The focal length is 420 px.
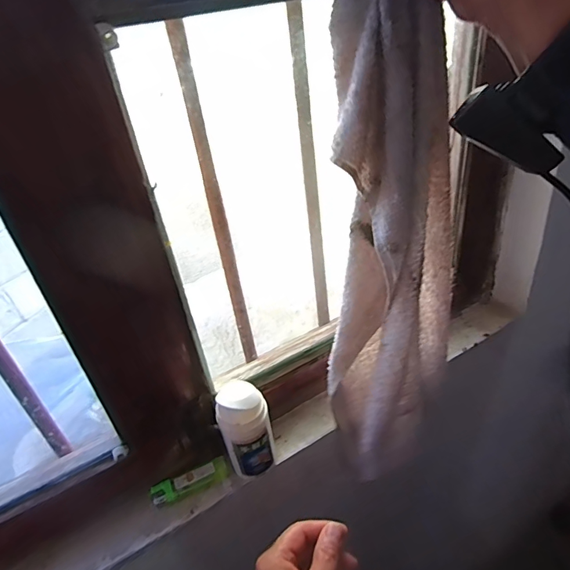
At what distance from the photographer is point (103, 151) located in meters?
0.28

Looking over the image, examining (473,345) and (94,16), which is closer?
(94,16)

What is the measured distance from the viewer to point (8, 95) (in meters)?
0.24

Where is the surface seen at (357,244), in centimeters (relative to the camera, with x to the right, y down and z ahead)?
(6.8, -3.8, 39.2)

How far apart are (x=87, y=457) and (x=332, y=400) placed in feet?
0.84

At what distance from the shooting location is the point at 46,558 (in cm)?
39.6

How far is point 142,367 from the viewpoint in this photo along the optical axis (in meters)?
0.37

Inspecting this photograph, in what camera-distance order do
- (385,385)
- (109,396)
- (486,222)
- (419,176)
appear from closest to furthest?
(419,176) < (109,396) < (385,385) < (486,222)

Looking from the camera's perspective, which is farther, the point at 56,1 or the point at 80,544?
the point at 80,544

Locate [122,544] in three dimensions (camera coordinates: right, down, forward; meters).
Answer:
(-0.157, 0.251, 0.406)

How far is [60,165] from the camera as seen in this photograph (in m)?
0.27

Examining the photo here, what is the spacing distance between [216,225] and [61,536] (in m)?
0.34

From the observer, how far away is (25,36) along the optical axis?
0.24 m

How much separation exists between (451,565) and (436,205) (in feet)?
3.23

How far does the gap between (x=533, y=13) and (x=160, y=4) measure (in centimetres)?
22.0

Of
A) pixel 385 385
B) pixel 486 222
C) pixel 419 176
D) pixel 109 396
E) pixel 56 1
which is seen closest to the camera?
pixel 56 1

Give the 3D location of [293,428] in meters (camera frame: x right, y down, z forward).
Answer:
(0.010, 0.166, 0.485)

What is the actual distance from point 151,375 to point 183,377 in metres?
0.03

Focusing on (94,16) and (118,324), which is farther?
(118,324)

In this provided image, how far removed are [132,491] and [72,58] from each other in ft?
1.29

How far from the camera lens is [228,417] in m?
0.38

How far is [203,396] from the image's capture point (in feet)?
1.38

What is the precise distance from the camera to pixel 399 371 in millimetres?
415
